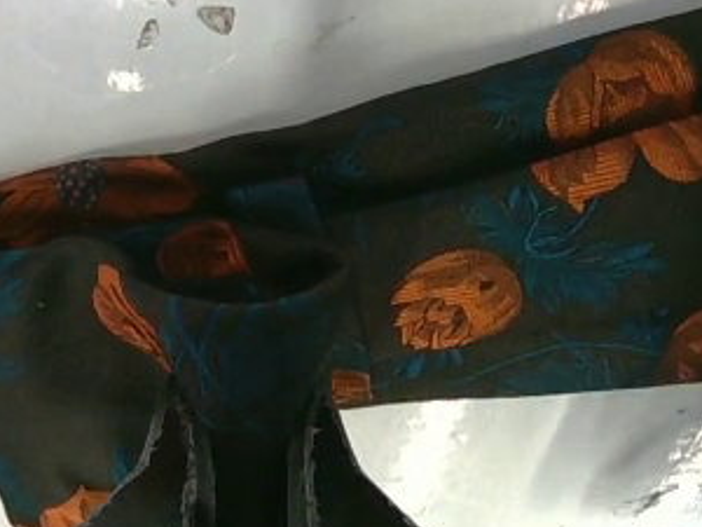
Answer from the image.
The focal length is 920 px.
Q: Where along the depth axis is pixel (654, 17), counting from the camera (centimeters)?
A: 14.2
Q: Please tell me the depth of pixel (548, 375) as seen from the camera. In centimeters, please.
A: 16.7
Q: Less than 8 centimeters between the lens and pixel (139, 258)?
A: no
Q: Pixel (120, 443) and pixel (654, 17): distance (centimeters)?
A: 11.4
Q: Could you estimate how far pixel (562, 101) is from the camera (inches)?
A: 5.6
